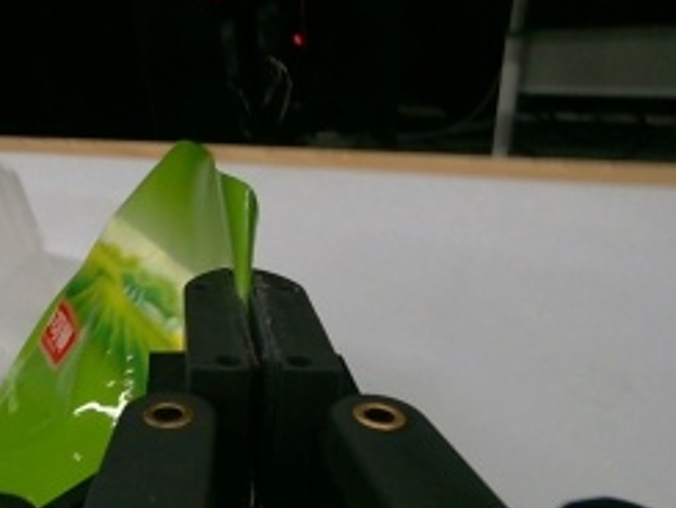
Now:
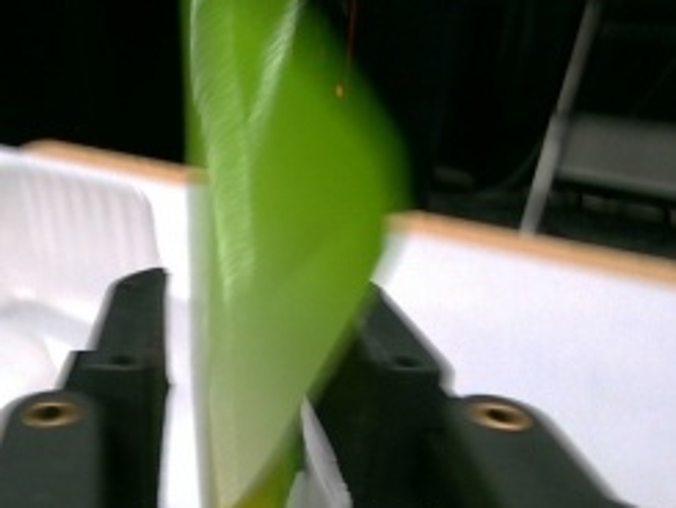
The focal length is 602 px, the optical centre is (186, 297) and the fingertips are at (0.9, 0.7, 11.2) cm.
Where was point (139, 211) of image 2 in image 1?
[10, 184]
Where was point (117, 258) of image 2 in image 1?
[5, 234]
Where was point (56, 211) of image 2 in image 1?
out of view
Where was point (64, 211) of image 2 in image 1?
out of view
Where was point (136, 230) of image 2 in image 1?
[13, 204]
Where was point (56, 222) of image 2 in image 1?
out of view
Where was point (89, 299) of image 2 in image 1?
out of view
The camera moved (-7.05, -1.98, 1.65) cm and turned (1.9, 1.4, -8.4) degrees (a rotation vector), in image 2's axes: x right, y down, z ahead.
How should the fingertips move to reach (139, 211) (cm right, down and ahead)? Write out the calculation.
Match in image 1: (10, 184)
Lens distortion: small
With the camera's turn undone = (10, 184) rotated by (-1.9, -1.4, 8.4) degrees = (12, 178)
Parallax in x = 12 - 139 = -127 px
Pixels from centre = 12 - 186 = -174 px
Depth = (focal length * move right - pixels from centre * move ahead) / parallax = (602 * (-7.05) - (-174) * 1.65) / (-127) = (-4244.1 - (-287.1)) / (-127) = -3957 / (-127) = 31.2 cm
Right of the camera = (x - centre x) * depth / focal length = (139 - 186) * 31.2 / 602 = -2.4 cm
Down from the camera = (y - centre y) * depth / focal length = (211 - 297) * 31.2 / 602 = -4.5 cm
From the fingertips = (right, down, depth) - fingertips = (-2.4, -4.5, 31.2) - (0.9, 0.7, 11.2) = (-3.3, -5.2, 20.0) cm
If I closed now, would that point be between the fingertips? no
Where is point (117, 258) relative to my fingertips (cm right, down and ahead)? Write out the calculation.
Match in image 1: (5, 234)
Lens distortion: small
With the camera's turn undone = (5, 234) rotated by (-1.9, -1.4, 8.4) degrees = (-1, 227)
Parallax in x = -1 - 117 = -118 px
Pixels from centre = -1 - 186 = -187 px
Depth = (focal length * move right - pixels from centre * move ahead) / parallax = (602 * (-7.05) - (-187) * 1.65) / (-118) = (-4244.1 - (-308.55)) / (-118) = -3935.55 / (-118) = 33.4 cm
Right of the camera = (x - centre x) * depth / focal length = (117 - 186) * 33.4 / 602 = -3.8 cm
Down from the camera = (y - centre y) * depth / focal length = (258 - 297) * 33.4 / 602 = -2.2 cm
From the fingertips = (right, down, depth) - fingertips = (-3.8, -2.2, 33.4) - (0.9, 0.7, 11.2) = (-4.7, -2.9, 22.2) cm
If I closed now, would that point be between the fingertips? no
